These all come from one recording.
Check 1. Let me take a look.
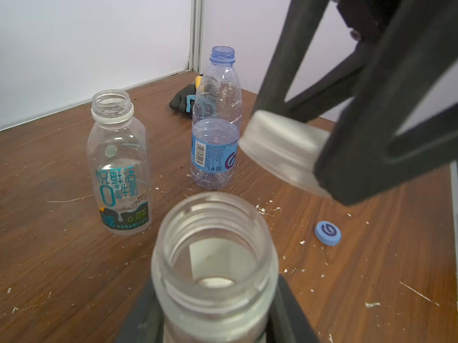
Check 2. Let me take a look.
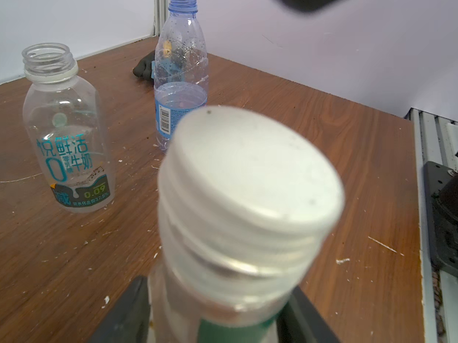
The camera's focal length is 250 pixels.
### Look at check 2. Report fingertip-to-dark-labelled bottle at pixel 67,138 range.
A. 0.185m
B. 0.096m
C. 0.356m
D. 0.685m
A. 0.185m

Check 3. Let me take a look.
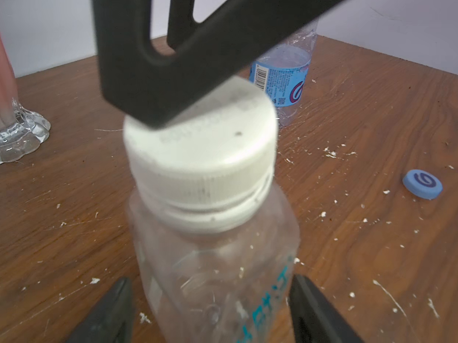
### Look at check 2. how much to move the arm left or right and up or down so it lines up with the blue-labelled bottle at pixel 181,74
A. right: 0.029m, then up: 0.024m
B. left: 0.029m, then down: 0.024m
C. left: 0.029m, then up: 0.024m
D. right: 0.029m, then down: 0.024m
C. left: 0.029m, then up: 0.024m

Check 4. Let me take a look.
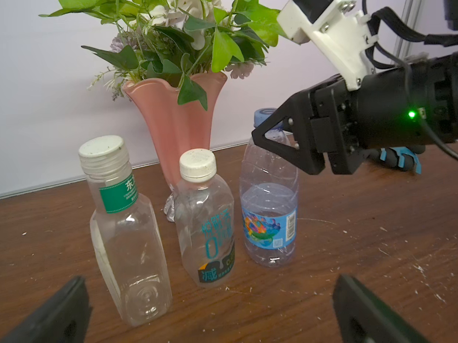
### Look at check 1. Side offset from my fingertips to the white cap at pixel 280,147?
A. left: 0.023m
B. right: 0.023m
B. right: 0.023m

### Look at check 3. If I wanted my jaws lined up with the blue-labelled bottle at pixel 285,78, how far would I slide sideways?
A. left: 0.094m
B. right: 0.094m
B. right: 0.094m

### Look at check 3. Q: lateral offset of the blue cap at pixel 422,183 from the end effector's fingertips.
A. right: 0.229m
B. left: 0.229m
A. right: 0.229m

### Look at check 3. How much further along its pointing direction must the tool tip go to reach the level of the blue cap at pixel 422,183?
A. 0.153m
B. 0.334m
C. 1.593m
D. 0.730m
A. 0.153m

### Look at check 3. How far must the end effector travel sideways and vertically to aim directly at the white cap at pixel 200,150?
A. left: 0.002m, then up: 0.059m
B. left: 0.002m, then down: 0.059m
A. left: 0.002m, then up: 0.059m

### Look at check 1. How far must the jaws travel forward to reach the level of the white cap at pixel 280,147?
0.005m.

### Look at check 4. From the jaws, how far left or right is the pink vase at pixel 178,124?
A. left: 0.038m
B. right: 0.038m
A. left: 0.038m

